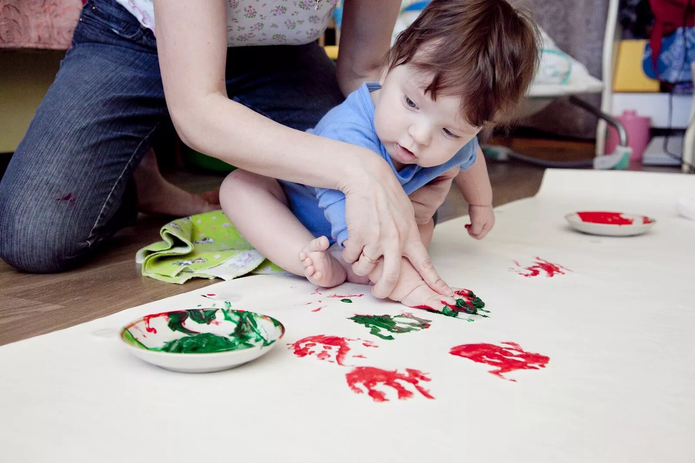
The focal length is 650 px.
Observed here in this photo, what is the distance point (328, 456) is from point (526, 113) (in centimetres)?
203

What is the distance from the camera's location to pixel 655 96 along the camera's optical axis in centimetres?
315

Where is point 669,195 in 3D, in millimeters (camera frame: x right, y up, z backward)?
(954, 107, -1917)

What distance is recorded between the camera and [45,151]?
1.11 metres

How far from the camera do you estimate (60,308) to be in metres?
0.89

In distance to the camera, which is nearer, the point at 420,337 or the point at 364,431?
the point at 364,431

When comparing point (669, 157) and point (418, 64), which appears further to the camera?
point (669, 157)

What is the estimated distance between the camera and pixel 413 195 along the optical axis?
1098 mm

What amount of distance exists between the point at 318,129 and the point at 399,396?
0.55 meters

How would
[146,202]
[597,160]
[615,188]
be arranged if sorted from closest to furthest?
[146,202] → [615,188] → [597,160]

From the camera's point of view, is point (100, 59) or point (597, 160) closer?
point (100, 59)

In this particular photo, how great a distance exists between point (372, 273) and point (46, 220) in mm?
566

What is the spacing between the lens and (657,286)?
1045 millimetres

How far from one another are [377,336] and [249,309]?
19cm

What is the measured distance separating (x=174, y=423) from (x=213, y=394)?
6 cm

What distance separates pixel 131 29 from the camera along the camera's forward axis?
122 cm

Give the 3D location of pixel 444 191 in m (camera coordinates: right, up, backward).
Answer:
(0.16, 0.07, -1.10)

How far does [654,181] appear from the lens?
1966 millimetres

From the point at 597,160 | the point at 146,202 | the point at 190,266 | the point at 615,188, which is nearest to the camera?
the point at 190,266

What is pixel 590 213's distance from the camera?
151cm

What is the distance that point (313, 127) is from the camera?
130 centimetres

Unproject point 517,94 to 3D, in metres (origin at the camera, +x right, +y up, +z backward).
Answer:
(0.24, 0.19, -0.91)

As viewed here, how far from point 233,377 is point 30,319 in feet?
1.16
